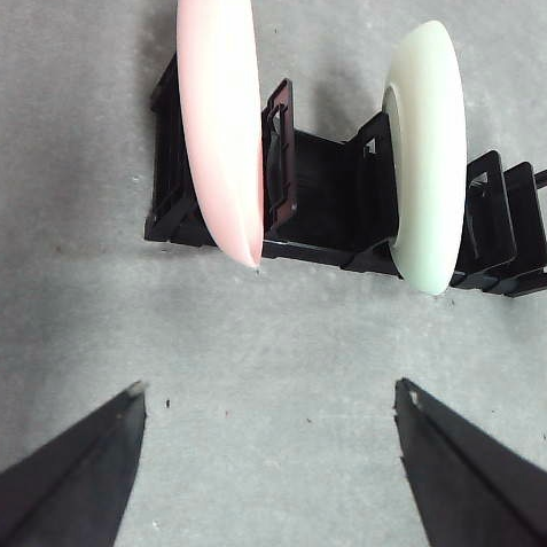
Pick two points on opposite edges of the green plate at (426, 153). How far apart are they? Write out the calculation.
Real size ~ 18.3 cm
Edge pixels: (419, 26), (433, 294)
Size in pixels = sqrt((433 - 419)**2 + (294 - 26)**2) = 268 px
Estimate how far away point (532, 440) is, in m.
0.501
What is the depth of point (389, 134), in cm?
40.9
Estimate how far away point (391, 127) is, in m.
0.404
